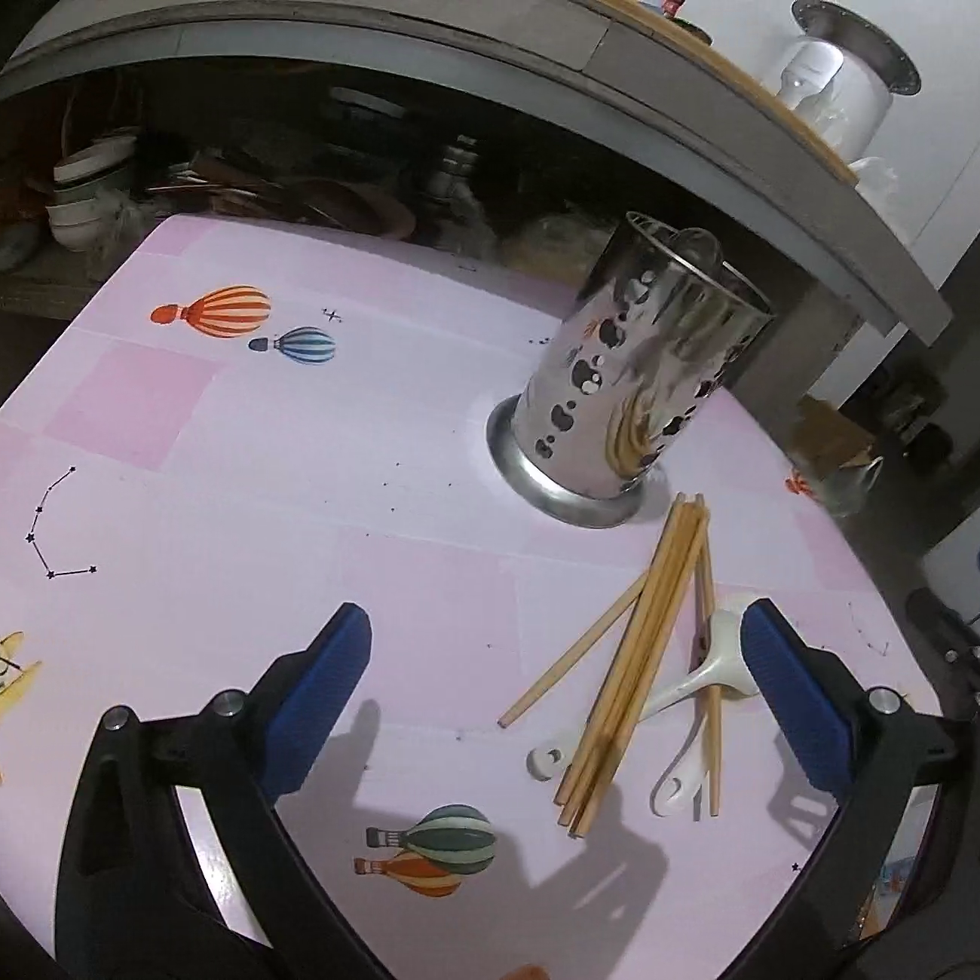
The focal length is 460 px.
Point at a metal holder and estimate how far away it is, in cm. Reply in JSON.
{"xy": [629, 377], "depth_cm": 22.6}
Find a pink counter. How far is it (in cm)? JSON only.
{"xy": [252, 489], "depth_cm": 19.5}
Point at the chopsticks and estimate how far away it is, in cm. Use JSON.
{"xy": [629, 648], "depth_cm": 22.7}
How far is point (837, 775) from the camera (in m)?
0.057
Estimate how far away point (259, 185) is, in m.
0.416
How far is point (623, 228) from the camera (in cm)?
20.8
